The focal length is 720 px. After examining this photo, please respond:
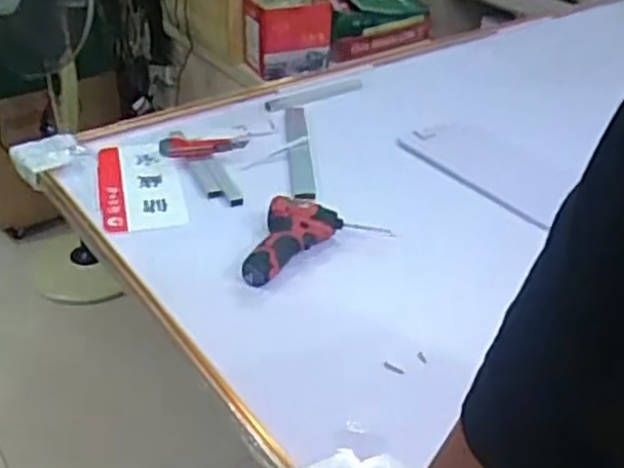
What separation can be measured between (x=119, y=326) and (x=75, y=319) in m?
0.15

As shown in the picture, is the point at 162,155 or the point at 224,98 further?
the point at 224,98

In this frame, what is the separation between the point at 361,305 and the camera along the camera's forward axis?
3.898 ft

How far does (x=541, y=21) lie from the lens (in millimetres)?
1956

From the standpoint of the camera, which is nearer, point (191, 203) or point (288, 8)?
point (191, 203)

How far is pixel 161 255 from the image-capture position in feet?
3.93

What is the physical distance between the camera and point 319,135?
152.2cm

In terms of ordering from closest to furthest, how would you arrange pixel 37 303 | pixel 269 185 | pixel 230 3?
pixel 269 185, pixel 230 3, pixel 37 303

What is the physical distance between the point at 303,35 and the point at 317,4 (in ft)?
0.31

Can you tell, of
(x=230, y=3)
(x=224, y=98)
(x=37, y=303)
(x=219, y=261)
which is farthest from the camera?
(x=37, y=303)

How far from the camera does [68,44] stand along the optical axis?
2138 mm

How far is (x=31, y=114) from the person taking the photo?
98.49 inches

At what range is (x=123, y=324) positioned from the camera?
2391 millimetres

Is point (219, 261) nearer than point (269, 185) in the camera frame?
Yes

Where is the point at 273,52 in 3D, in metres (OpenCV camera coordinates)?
(-0.092, -0.432, 1.717)

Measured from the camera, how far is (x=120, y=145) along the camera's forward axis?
1470 mm

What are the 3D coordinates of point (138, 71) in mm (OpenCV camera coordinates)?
(-562, -526, 2330)

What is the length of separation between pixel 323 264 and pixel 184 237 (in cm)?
25.7

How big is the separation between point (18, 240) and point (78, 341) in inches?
24.66

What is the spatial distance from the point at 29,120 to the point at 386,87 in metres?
1.43

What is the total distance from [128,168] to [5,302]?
3.346ft

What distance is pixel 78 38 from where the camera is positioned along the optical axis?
215.4 centimetres

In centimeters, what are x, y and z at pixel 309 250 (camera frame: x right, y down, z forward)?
(-0.4, 2.7, 114.7)
